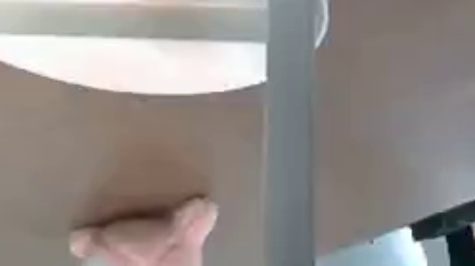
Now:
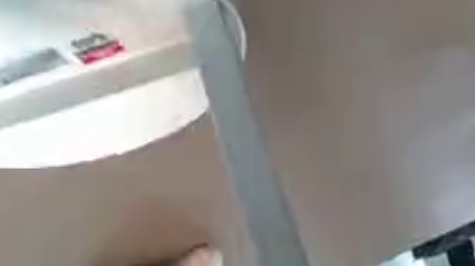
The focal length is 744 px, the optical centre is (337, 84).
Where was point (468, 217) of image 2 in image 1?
[469, 195]
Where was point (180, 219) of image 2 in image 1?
[177, 164]
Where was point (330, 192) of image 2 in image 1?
[329, 151]
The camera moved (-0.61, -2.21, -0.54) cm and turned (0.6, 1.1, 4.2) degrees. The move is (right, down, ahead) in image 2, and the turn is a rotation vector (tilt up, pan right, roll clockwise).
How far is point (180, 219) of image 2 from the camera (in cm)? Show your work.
Same point in image 1: (177, 164)
Lens distortion: small
Corrected for the turn = (177, 164) rotated by (-0.6, -1.1, -4.2) degrees = (168, 184)
Parallax in y = 184 − 219 = -35 px
Pixels from centre = 184 − 84 = 100 px
Depth = (focal length × move down − pixels from centre × move ahead) ÷ parallax = (744 × (-2.21) − 100 × (-0.54)) ÷ (-35) = (-1644.24 − (-54)) ÷ (-35) = -1590.24 ÷ (-35) = 45.4 cm
